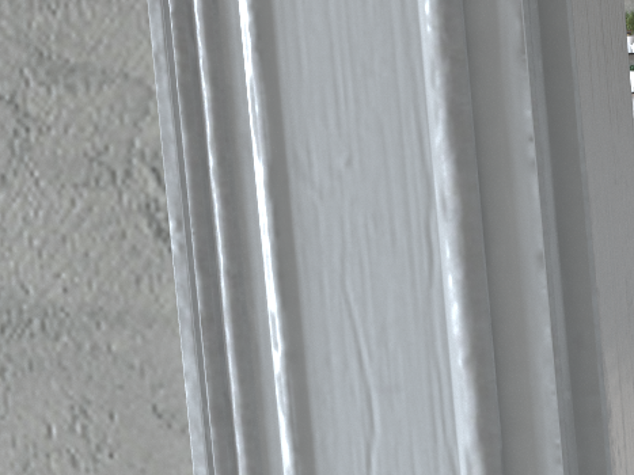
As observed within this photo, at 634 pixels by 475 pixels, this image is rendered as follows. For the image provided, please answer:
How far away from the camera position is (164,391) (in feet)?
2.20

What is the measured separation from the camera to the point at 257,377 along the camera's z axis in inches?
24.5

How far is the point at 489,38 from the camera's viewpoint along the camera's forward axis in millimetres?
555

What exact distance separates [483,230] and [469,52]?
0.08 meters

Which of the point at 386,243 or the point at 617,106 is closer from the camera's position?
the point at 386,243

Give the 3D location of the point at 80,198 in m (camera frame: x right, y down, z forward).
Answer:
(-0.13, -0.02, 0.68)

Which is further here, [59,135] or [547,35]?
[59,135]

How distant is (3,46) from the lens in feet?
2.25

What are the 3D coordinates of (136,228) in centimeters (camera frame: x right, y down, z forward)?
(-10, -1, 67)

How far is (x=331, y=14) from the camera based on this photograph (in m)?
0.58

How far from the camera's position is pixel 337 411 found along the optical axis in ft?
1.99

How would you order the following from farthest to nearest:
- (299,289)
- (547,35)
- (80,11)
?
(80,11), (299,289), (547,35)

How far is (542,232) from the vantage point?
0.56 meters

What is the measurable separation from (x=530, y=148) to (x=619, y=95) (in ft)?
0.48

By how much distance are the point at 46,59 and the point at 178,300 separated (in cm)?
16

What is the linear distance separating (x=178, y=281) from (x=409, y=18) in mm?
180

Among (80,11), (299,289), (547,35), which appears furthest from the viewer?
(80,11)

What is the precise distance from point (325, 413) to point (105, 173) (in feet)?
0.59

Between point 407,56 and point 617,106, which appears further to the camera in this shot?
point 617,106

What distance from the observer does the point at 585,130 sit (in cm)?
57

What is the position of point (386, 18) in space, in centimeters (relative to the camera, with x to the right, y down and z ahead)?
(3, -10, 57)

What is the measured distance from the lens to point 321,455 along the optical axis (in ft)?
2.02

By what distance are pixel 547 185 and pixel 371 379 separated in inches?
5.1
